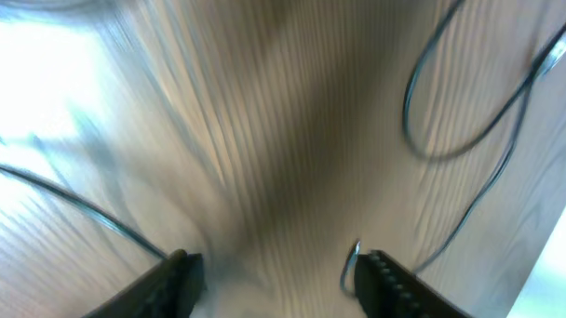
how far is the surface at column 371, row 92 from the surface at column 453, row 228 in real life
28.0cm
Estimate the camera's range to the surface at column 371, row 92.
23.0cm
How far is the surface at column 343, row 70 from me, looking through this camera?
20.9cm
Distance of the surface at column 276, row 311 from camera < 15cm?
no
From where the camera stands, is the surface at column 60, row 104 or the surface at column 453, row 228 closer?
the surface at column 60, row 104
